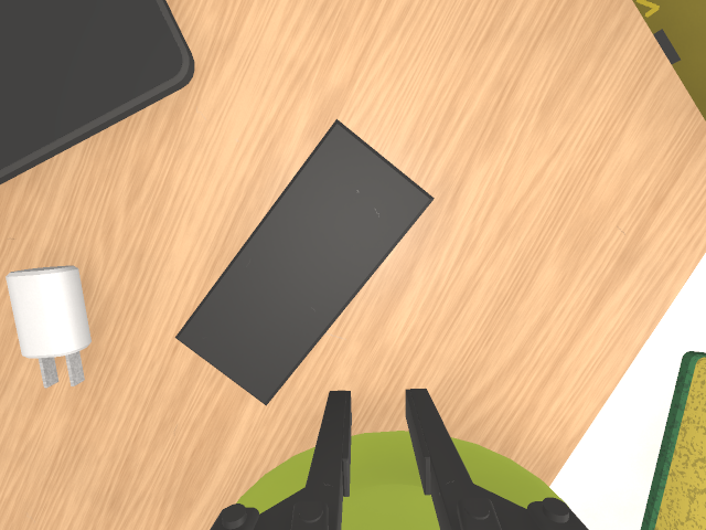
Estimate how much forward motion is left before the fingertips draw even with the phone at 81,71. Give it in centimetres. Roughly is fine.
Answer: 4
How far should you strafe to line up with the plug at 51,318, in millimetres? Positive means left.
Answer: +137
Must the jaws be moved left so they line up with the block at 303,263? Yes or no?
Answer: yes
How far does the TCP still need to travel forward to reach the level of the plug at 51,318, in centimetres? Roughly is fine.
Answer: 3
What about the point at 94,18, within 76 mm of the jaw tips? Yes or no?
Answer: no
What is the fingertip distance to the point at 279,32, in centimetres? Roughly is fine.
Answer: 15
